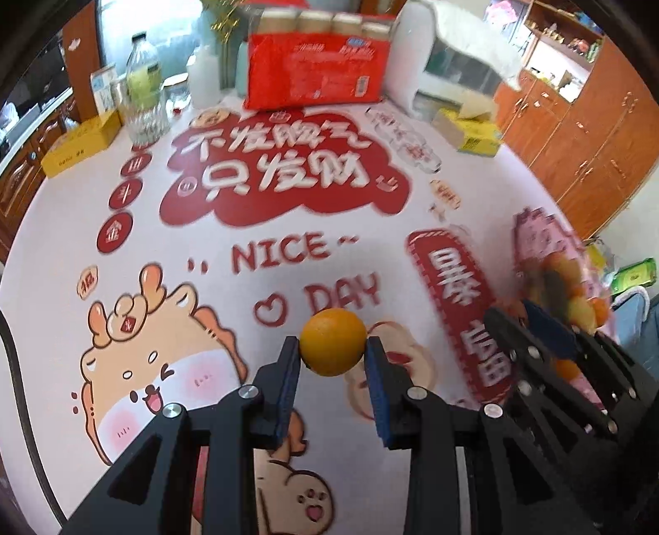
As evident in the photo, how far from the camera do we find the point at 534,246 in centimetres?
27.0

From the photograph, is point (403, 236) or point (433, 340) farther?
point (403, 236)

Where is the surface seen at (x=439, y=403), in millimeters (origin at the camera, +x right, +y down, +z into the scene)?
(34, 42, 66)

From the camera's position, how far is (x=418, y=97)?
1.397 ft

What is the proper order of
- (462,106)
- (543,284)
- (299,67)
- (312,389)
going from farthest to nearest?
(462,106) → (299,67) → (543,284) → (312,389)

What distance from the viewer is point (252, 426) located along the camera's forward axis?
0.063m

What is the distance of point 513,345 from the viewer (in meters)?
0.104

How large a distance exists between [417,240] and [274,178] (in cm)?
18.2

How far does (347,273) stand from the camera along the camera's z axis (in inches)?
9.41

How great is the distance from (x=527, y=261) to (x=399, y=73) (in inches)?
17.83

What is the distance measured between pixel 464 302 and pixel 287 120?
378 mm

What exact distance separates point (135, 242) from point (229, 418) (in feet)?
0.822

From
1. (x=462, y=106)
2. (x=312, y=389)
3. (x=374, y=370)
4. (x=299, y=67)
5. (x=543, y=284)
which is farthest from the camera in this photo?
(x=462, y=106)

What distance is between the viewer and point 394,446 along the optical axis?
0.061 metres

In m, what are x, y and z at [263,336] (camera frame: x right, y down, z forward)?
(-0.053, 0.055, 0.196)

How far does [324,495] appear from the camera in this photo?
0.443ft

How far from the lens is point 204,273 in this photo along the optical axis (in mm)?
215

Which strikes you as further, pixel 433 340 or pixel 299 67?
pixel 299 67

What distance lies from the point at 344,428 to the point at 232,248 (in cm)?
18.7

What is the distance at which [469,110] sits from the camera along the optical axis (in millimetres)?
385

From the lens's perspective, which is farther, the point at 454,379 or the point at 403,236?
the point at 403,236

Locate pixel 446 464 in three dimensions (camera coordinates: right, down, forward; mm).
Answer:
(28, 46, 43)

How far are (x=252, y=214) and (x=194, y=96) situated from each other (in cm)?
33.7
